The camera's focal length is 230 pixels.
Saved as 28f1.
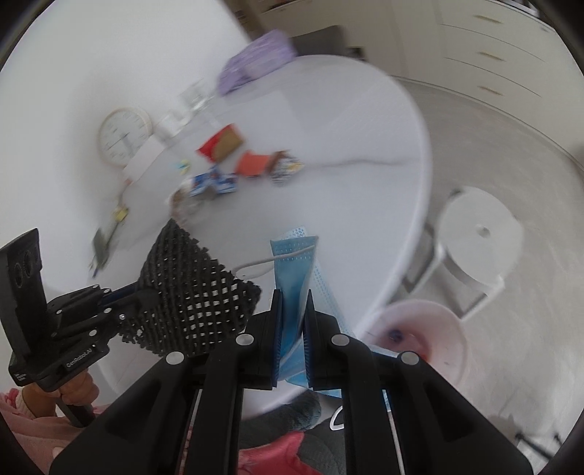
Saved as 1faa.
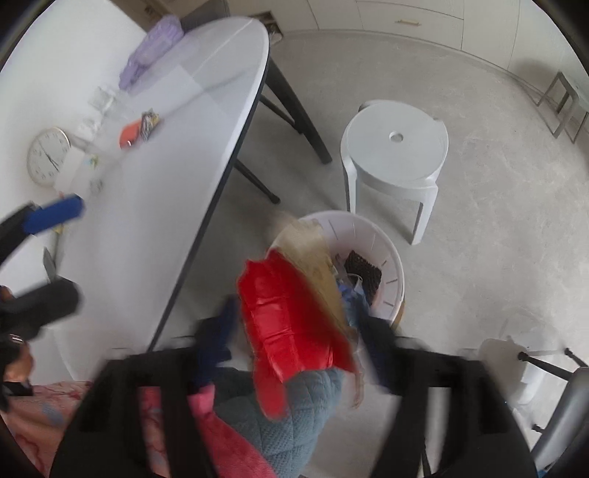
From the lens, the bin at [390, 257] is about 377 millimeters away.
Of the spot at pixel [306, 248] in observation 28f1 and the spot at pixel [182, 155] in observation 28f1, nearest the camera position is the spot at pixel [306, 248] in observation 28f1.
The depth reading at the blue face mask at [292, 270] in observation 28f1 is 115 millimeters.
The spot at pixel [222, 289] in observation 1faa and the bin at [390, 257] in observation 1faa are 904 millimeters apart.
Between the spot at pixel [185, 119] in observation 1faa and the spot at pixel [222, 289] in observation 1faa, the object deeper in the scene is the spot at pixel [222, 289] in observation 1faa.
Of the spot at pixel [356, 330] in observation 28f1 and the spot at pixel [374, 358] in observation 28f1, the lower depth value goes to the spot at pixel [374, 358] in observation 28f1.
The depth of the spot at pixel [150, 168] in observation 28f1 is 737 millimeters.
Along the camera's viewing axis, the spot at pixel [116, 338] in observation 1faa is 234 millimeters out.
